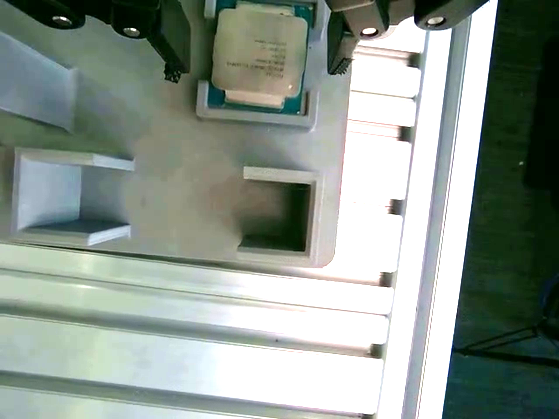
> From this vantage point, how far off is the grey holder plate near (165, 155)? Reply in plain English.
In this image, the depth of the grey holder plate near (165, 155) is roughly 17.9 centimeters.
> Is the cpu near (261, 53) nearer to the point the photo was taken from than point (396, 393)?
Yes
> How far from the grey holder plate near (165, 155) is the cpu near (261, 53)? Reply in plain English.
As the crow flies, the cpu near (261, 53) to the grey holder plate near (165, 155) is 7.0 centimeters.
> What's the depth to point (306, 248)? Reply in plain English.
The estimated depth of point (306, 248) from the camera is 14.2 centimeters.
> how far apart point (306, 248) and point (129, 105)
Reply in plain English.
The distance from point (306, 248) to point (129, 105) is 11.8 centimeters.
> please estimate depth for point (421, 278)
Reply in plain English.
Point (421, 278) is at a depth of 19.0 centimeters.
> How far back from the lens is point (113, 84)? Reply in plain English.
Point (113, 84) has a depth from the camera of 17.8 centimeters.
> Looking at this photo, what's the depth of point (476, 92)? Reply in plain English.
The depth of point (476, 92) is 18.6 centimeters.
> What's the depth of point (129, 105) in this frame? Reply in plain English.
From the viewpoint of this photo, point (129, 105) is 17.8 centimeters away.
